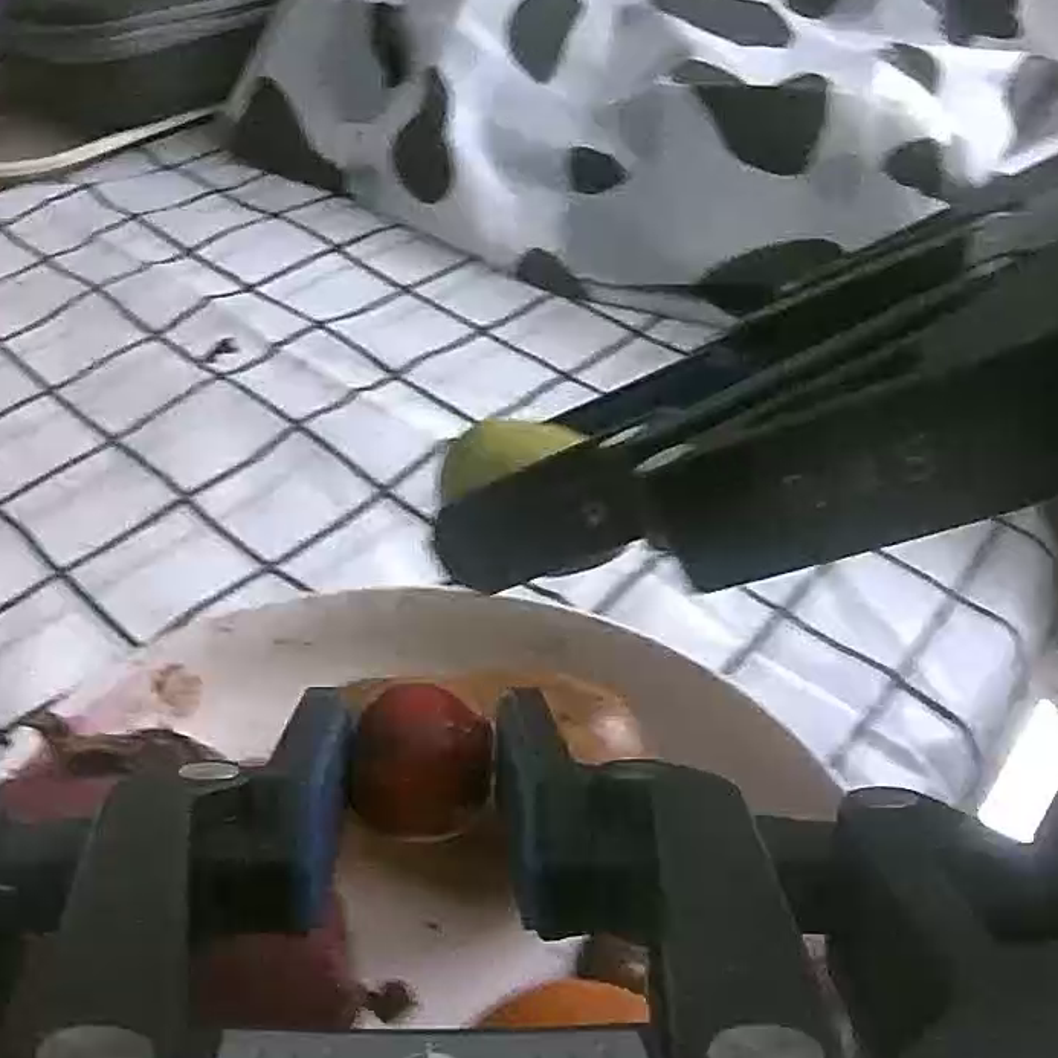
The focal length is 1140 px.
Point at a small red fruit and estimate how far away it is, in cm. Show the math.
Location: (422, 753)
Endpoints: (416, 837), (424, 683)
Size in pixels = √((424 - 416)² + (837 - 683)²) = 154 px
Real size ≈ 2.0 cm
Distance from the camera = focal length · real size / size in pixels = 1140 · 2.0 / 154 = 14.8 cm
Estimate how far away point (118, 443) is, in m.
0.367
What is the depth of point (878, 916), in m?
0.080
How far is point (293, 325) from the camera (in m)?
0.420
